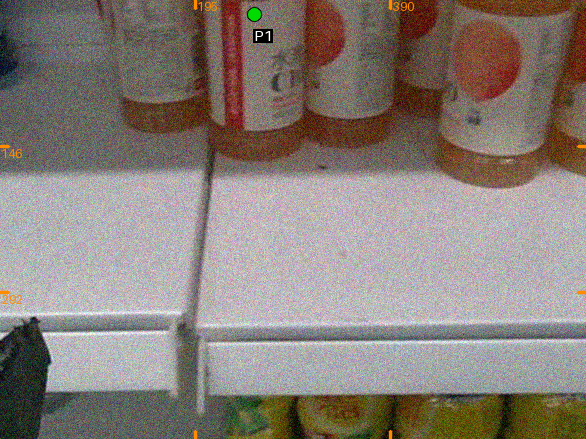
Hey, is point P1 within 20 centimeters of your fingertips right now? no
